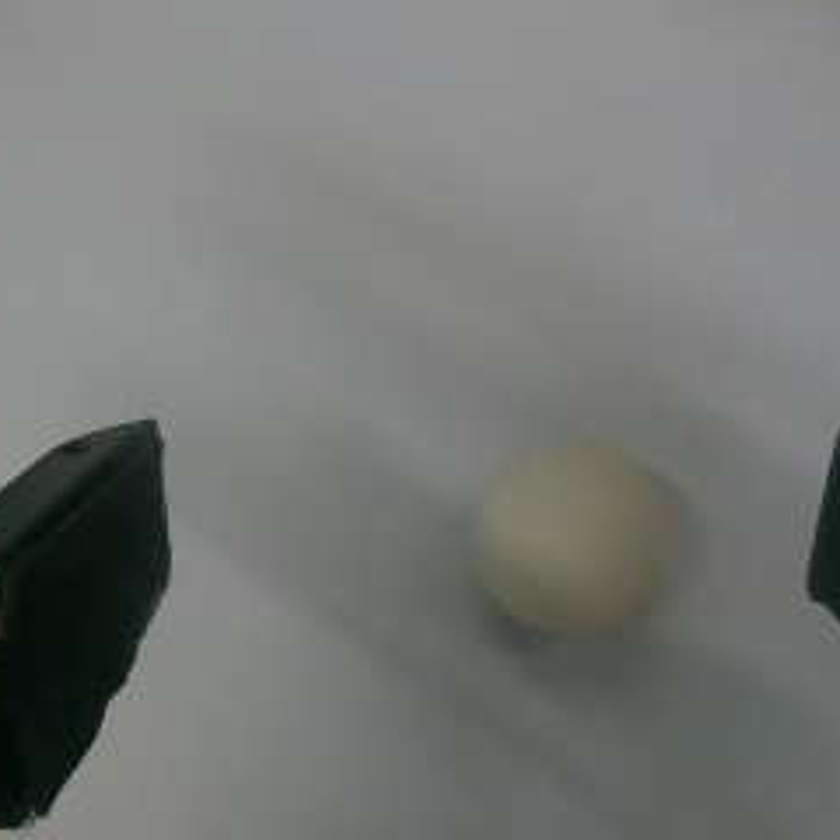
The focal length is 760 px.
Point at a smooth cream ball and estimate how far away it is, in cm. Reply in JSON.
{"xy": [568, 523], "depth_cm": 14.1}
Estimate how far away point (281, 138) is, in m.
0.218
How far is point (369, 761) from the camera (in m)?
0.163
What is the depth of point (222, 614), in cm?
17.5
